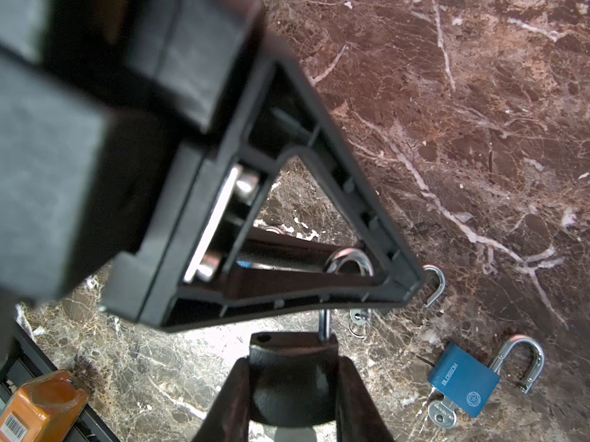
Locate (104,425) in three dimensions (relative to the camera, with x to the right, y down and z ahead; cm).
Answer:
(-18.4, 18.5, 22.8)

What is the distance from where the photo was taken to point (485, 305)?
0.200 m

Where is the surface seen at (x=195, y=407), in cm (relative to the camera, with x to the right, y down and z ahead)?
(-9.1, 16.0, 21.9)

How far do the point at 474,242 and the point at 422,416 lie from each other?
13.8 cm

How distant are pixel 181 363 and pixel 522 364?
0.934 ft

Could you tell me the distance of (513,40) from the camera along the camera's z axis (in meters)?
0.225

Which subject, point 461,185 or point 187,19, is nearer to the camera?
point 187,19

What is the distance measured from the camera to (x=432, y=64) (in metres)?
0.232

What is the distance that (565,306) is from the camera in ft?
0.631

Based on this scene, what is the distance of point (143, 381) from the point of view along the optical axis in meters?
0.229

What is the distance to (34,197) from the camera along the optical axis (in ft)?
0.113

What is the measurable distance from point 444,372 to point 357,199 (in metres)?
0.188

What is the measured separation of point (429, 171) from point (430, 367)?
15.3 cm

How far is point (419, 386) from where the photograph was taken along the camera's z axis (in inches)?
7.78

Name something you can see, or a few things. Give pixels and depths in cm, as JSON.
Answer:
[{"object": "black padlock", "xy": [291, 382], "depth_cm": 7.4}, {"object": "chrome shackle", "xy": [344, 253], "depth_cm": 9.9}]

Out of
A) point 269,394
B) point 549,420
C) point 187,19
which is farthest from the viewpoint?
point 549,420

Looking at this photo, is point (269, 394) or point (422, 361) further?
point (422, 361)

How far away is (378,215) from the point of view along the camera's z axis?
0.229ft
